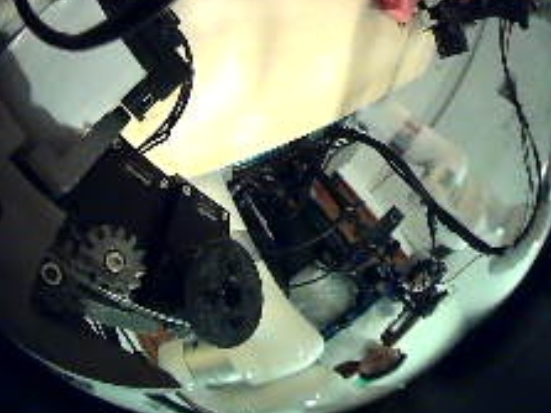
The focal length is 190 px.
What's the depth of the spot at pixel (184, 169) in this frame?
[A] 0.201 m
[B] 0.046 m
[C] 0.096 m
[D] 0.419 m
A
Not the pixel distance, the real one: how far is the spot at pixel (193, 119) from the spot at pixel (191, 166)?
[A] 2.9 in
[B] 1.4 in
A
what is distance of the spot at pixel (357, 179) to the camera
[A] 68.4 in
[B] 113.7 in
A
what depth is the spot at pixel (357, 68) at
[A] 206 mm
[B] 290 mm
A
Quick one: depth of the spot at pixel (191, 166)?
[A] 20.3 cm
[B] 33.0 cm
A
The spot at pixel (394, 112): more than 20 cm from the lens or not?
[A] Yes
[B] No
A
